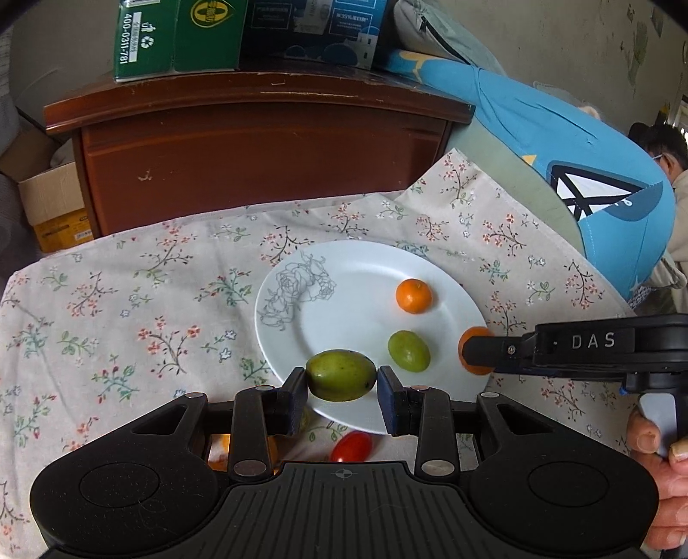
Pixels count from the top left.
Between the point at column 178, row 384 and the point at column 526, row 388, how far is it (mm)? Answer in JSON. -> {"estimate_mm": 294}
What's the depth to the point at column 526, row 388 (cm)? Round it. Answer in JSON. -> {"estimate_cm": 26}
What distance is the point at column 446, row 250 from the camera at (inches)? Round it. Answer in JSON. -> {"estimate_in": 15}
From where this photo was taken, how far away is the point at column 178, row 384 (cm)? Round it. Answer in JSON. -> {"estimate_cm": 20}
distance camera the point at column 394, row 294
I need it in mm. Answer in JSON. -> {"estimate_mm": 306}
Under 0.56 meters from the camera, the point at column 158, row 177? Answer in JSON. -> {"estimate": true}
